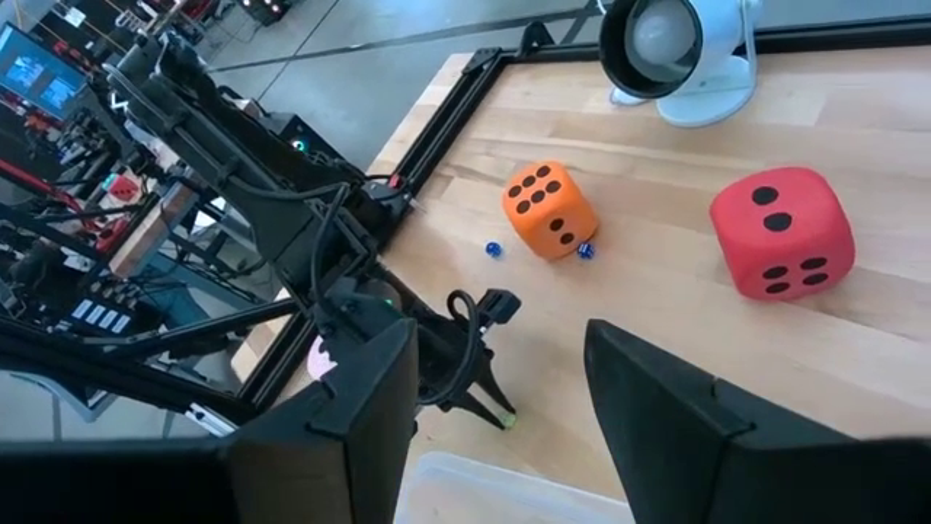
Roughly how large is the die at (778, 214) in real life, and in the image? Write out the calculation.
Physical size ≈ 10.3 cm
Edges: (764, 172), (804, 294)
Size in the image = √((804 - 764)² + (294 - 172)²) = 128 px
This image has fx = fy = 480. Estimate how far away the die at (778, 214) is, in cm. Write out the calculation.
Distance = focal length · physical size / size in the image = 480 · 10.3 / 128 = 38.6 cm
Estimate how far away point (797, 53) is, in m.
0.512
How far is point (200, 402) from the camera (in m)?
0.660
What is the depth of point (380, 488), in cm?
7.5
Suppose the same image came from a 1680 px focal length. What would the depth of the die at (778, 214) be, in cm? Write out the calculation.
Distance = focal length · physical size / size in the image = 1680 · 10.3 / 128 = 135.2 cm
